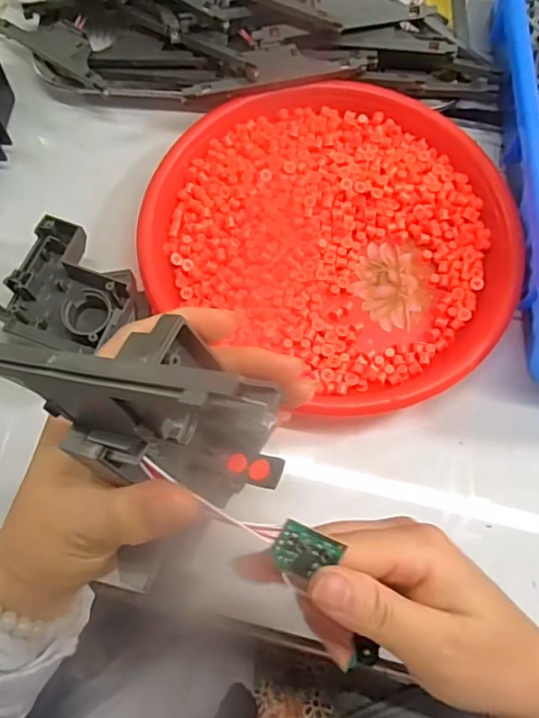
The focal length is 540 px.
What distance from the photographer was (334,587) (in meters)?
0.198

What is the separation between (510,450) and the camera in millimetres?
356

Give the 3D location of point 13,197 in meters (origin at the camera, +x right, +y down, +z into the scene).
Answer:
(-0.196, -0.124, 0.410)

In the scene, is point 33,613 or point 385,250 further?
point 385,250

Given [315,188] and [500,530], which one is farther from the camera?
[315,188]

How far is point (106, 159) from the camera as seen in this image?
428mm

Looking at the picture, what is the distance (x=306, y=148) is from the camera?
40.7 centimetres

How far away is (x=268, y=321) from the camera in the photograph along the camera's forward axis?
36.8cm

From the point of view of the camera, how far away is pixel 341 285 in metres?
0.380

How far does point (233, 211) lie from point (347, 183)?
0.086 meters

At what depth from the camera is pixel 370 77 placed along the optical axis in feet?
1.386

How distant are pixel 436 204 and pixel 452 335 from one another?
101 millimetres

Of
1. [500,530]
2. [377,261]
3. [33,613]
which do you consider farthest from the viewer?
[377,261]

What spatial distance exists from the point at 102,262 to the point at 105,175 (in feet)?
0.276

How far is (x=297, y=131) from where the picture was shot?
1.350 ft

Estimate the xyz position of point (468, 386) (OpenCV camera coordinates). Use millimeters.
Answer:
(132, 18, 364)

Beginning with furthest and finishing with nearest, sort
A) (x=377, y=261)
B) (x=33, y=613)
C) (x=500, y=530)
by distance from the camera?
(x=377, y=261) → (x=500, y=530) → (x=33, y=613)

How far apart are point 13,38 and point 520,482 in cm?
51.0

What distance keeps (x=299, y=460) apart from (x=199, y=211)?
0.624ft

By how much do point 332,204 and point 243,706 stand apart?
1.132 feet

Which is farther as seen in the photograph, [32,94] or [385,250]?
[32,94]

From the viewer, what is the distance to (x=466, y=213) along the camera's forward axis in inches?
15.64

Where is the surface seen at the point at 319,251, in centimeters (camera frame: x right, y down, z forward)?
(3.5, -7.6, 38.3)
